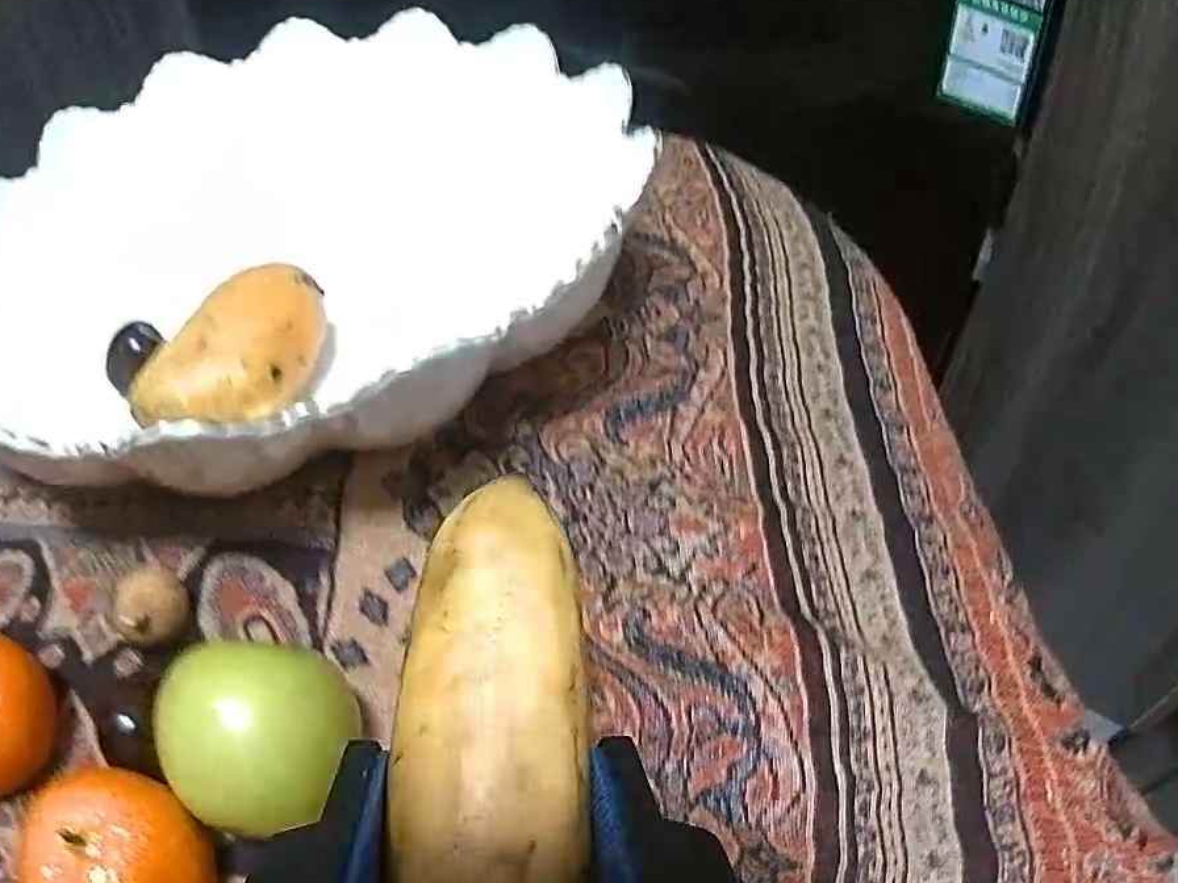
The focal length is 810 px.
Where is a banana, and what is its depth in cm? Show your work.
Pixel: (492, 789)
Edge pixels: (387, 800), (588, 802)
Size in the image = sqrt((588 - 387)**2 + (802 - 800)**2) = 201 px
True size ~ 2.8 cm
Depth = focal length * true size / size in the image = 810 * 2.8 / 201 = 11.3 cm
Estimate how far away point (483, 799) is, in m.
0.103
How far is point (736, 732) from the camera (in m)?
0.190
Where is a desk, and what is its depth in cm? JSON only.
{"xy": [844, 565], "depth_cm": 21.9}
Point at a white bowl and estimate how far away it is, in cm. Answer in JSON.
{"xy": [529, 329], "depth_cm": 21.8}
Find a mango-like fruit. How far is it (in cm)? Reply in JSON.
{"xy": [239, 342], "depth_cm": 23.8}
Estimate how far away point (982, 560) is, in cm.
21.8
